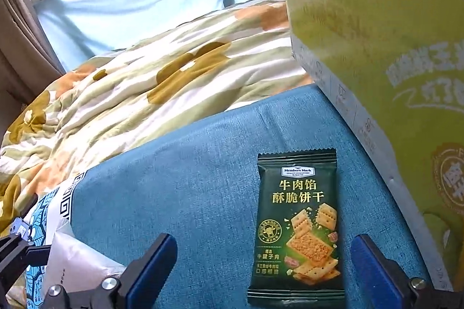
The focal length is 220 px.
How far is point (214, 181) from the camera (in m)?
0.155
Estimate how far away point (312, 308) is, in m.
0.103
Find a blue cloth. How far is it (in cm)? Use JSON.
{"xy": [191, 185], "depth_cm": 15.7}
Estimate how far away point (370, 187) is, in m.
0.133
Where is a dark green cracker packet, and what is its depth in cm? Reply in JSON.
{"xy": [295, 265], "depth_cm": 11.2}
